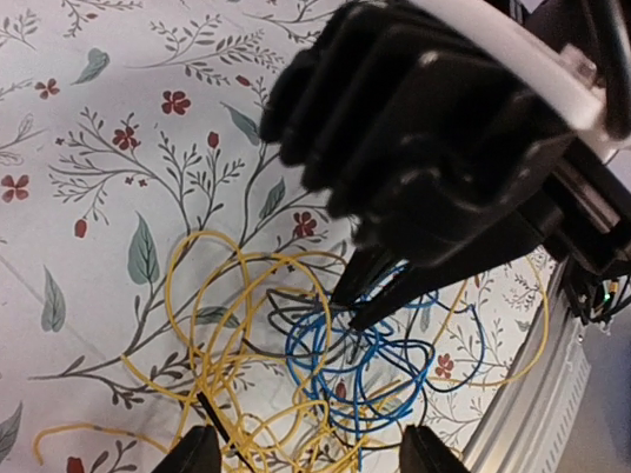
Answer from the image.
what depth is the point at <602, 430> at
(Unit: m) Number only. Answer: 0.370
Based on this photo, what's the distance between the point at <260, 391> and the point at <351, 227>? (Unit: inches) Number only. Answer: 4.3
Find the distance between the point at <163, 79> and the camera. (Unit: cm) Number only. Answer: 19.5
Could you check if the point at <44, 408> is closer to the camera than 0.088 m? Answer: nope
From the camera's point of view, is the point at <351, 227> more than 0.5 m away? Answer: nope
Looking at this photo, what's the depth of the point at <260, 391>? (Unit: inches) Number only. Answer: 6.9
